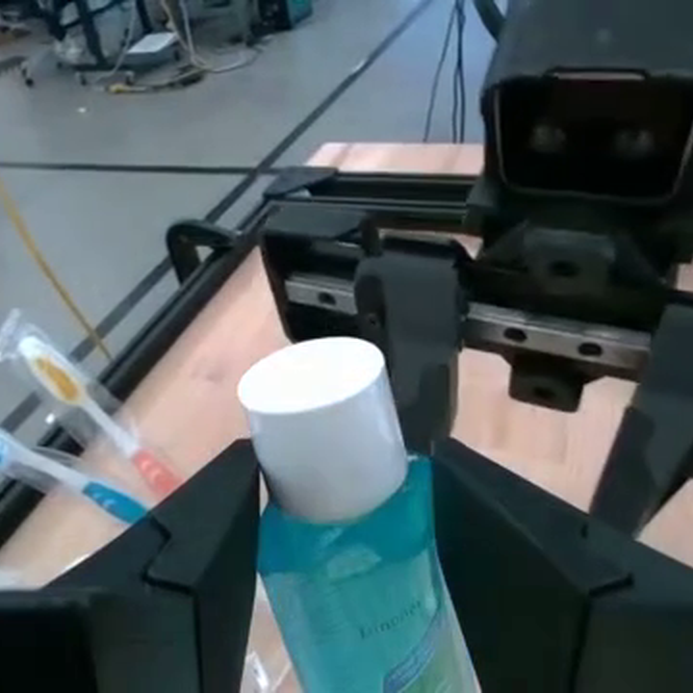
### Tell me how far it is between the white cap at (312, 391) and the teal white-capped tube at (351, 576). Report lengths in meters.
~0.028 m

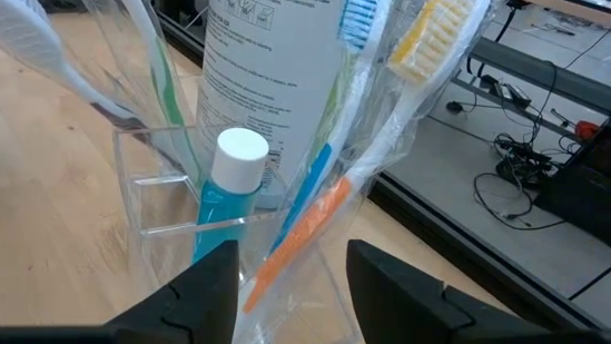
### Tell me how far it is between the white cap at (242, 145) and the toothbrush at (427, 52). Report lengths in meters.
~0.075 m

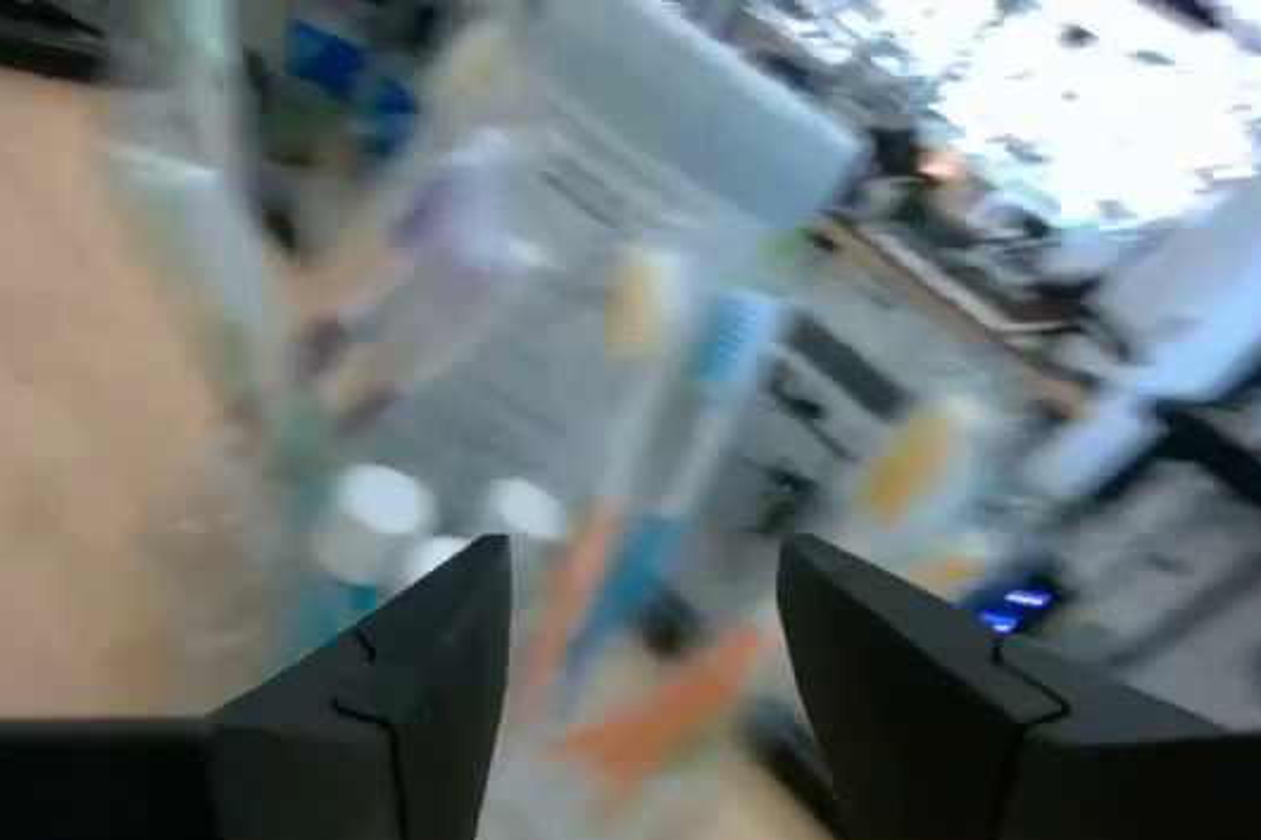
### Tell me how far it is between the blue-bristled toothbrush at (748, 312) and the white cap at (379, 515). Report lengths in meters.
~0.107 m

